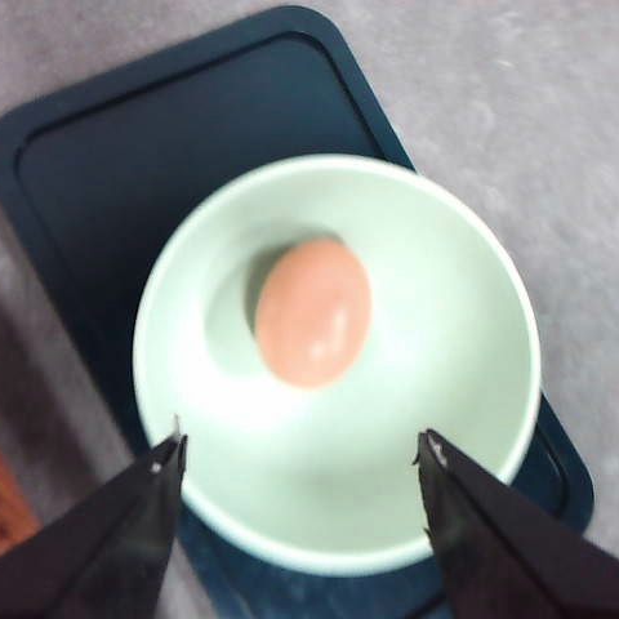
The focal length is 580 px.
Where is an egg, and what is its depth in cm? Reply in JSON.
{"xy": [312, 315], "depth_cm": 22.4}
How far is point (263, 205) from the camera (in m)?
0.21
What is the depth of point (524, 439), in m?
0.20
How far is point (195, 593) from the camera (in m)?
0.23
